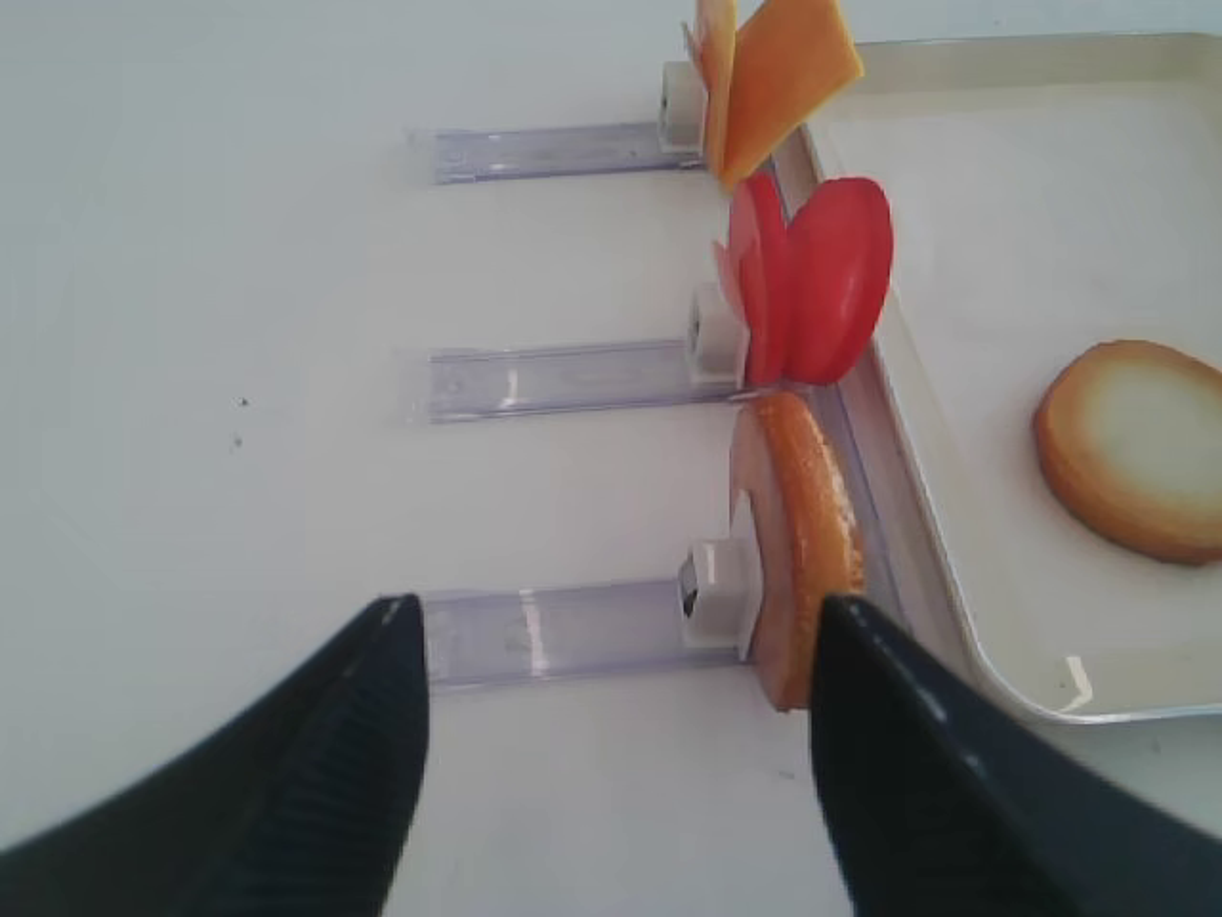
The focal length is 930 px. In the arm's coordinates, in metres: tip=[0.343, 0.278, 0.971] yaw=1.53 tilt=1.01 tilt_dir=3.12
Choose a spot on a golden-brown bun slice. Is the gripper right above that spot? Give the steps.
Golden-brown bun slice: pixel (1131, 415)
Going straight down, the gripper lands at: (640, 906)
Gap right in the picture ~ 0.198 m
Gap up in the picture ~ 0.167 m
Picture right, in the arm's axes = (cos(yaw), sin(yaw)) = (cos(1.53), sin(1.53)) = (0.041, 0.999)
Picture up, in the arm's axes = (-sin(yaw), cos(yaw)) = (-0.999, 0.041)
Move = gap right * picture right + gap up * picture up = 0.198 * (0.041, 0.999) + 0.167 * (-0.999, 0.041) = (-0.159, 0.205) m
New position = tip + move = (0.343, 0.278) + (-0.159, 0.205) = (0.184, 0.483) m
Distance to move = sqrt((-0.159)**2 + 0.205**2) = 0.259 m
Lined up (within 0.02 m)? 0.259 >= 0.02, so no
